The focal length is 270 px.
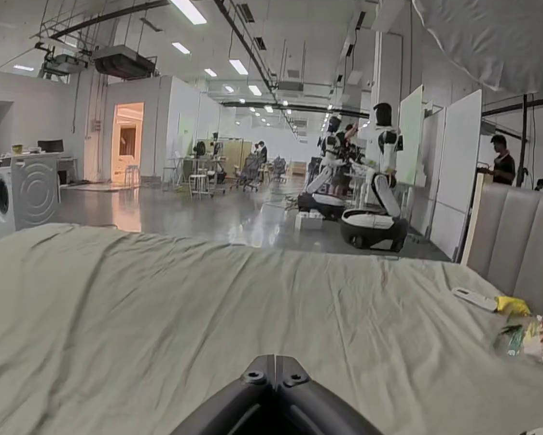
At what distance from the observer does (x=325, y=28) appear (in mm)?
5946

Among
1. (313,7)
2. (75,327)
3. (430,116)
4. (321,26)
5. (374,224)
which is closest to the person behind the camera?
(75,327)

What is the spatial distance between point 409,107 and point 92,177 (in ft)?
24.84

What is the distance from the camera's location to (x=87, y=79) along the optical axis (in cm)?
581.5

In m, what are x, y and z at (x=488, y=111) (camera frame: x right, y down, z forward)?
(6.386, -3.326, 6.093)

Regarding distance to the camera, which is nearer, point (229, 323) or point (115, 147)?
point (229, 323)

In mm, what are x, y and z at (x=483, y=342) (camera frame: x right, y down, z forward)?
(456, 257, 426)

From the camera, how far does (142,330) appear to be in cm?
43.5

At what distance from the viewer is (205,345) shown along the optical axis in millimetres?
422

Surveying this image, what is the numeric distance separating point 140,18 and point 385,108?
6691 mm

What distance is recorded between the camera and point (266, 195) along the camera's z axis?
5.92m

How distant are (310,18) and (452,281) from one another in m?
7.18

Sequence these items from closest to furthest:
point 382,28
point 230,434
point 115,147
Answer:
point 230,434, point 382,28, point 115,147

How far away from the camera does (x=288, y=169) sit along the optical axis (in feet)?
22.76

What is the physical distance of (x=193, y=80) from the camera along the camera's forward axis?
23.293 feet

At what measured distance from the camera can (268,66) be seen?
733.1 centimetres

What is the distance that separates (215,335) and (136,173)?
6.96 m

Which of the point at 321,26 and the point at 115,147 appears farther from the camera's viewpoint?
the point at 115,147

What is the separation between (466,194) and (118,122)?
7832 mm

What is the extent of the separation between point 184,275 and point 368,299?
0.48 metres

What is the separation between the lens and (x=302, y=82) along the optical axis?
7.36 m

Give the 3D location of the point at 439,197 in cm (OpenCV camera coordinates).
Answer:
(199.4, -26.8, 286.8)
